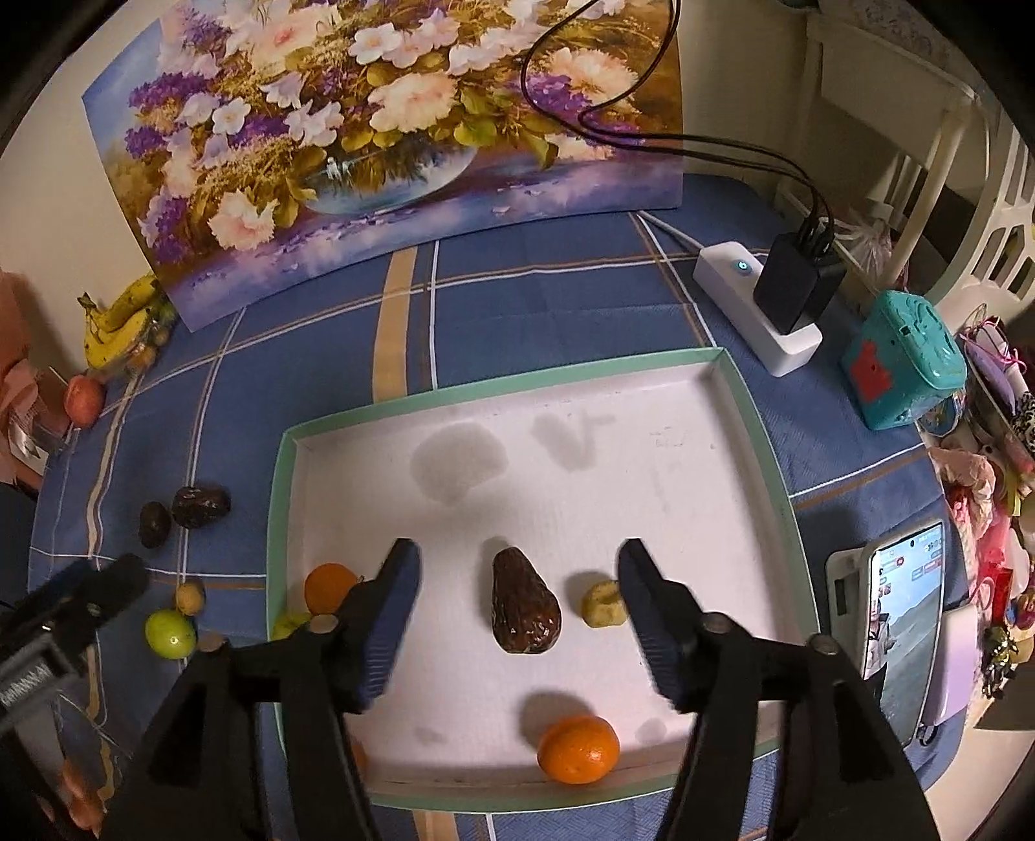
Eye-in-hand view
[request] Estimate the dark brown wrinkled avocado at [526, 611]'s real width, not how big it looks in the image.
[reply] 3.0 centimeters.
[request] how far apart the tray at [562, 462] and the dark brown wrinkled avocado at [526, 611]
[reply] 9.0 centimeters.
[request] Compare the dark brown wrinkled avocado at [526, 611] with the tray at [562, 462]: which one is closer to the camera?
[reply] The dark brown wrinkled avocado.
